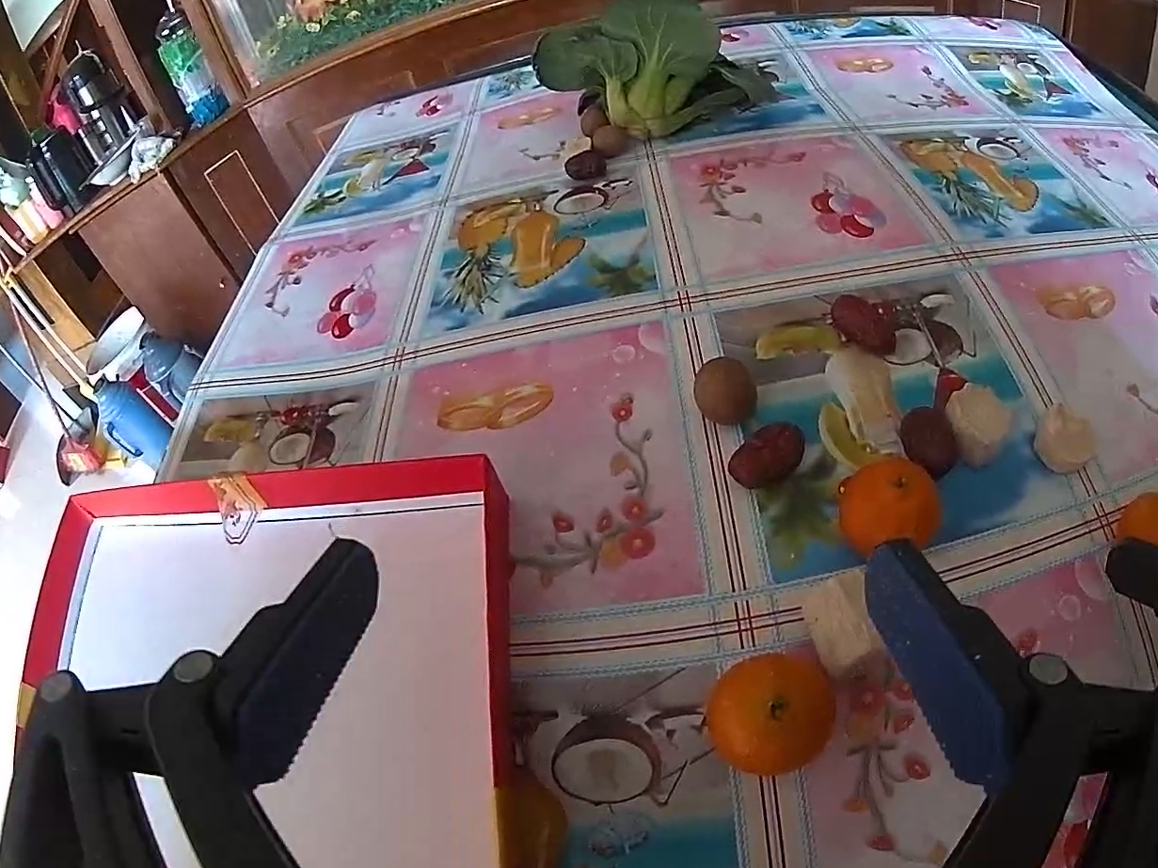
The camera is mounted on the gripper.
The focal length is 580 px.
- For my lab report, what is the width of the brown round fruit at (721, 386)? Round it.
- 2 centimetres
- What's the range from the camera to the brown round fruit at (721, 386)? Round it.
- It's about 20 centimetres away.
